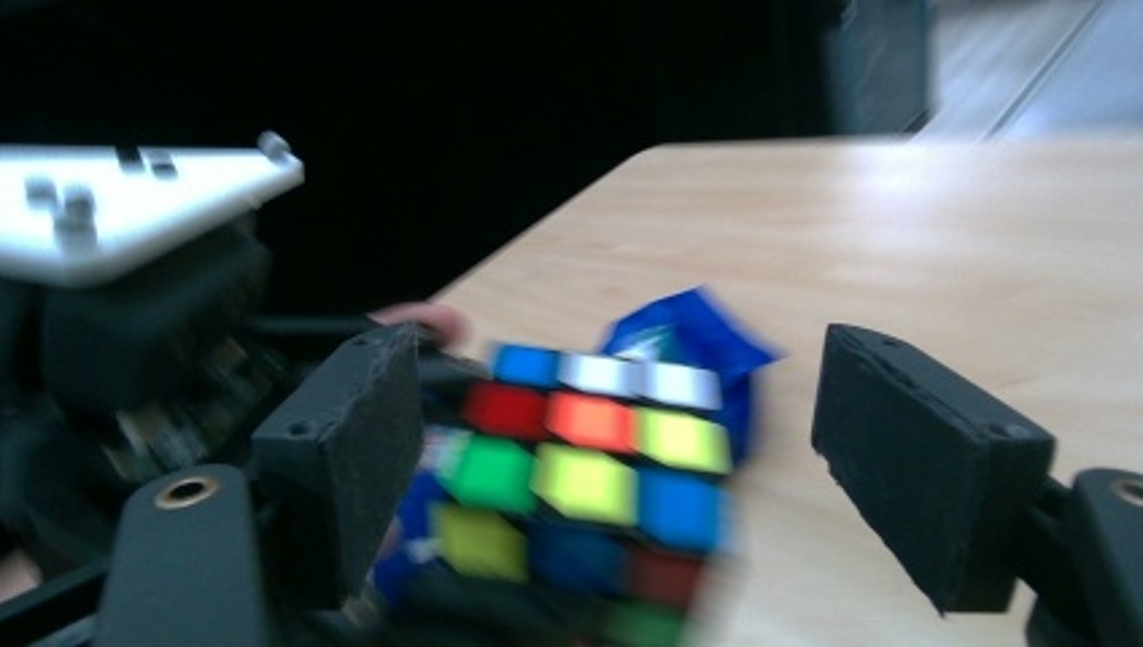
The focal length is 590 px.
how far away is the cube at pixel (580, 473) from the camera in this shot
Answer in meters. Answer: I'd estimate 0.12m.
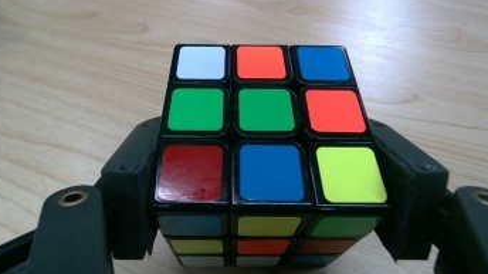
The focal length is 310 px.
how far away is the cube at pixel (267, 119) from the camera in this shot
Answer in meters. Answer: I'd estimate 0.08m.
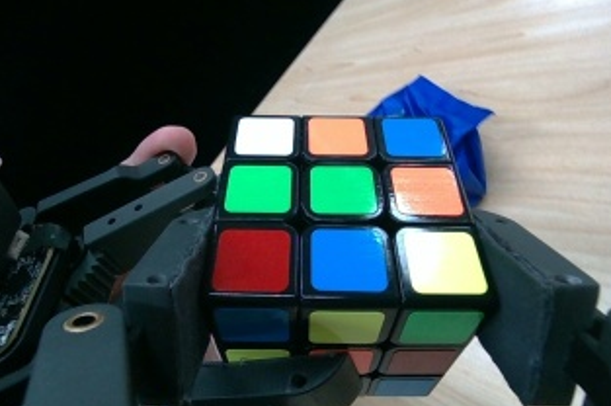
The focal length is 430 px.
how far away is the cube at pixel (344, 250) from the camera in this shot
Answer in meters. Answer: I'd estimate 0.08m.
